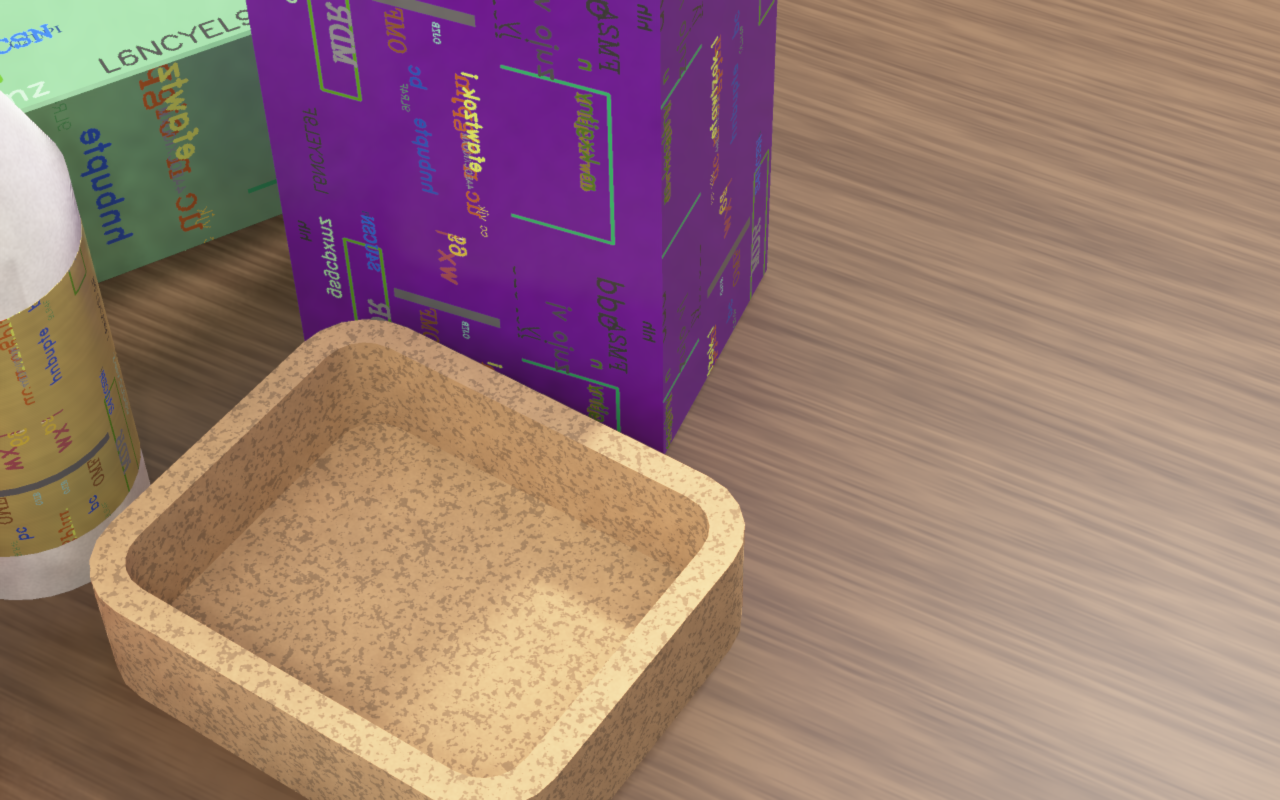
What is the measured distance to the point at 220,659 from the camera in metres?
0.447

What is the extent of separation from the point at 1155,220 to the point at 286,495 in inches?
8.99

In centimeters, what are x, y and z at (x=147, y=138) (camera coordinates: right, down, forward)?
(-11.7, -6.2, 54.0)

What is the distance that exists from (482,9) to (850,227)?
0.156 metres

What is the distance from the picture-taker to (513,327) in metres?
0.509

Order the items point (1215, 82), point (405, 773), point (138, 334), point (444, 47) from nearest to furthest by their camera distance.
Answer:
point (405, 773), point (444, 47), point (138, 334), point (1215, 82)

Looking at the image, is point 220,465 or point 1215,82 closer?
point 220,465

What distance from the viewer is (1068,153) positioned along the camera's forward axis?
0.590 meters

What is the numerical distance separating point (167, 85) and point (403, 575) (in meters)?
0.132

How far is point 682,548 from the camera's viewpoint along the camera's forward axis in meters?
0.487

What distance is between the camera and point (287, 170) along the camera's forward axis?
0.503m

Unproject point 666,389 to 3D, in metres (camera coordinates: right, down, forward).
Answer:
(0.006, -0.002, 0.506)

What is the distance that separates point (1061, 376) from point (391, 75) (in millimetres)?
176

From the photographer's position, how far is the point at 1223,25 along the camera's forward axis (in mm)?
626

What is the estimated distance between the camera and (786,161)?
59.0 centimetres

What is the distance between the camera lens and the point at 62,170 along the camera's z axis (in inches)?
17.47

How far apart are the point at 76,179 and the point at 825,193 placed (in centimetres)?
18.6

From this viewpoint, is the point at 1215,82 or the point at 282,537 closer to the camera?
the point at 282,537

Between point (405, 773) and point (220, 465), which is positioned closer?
point (405, 773)

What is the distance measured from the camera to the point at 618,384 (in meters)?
0.509

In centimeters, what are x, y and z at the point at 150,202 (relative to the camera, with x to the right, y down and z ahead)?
(-11.9, -4.8, 55.3)

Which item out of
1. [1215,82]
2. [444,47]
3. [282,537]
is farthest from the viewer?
[1215,82]

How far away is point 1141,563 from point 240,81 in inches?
9.37
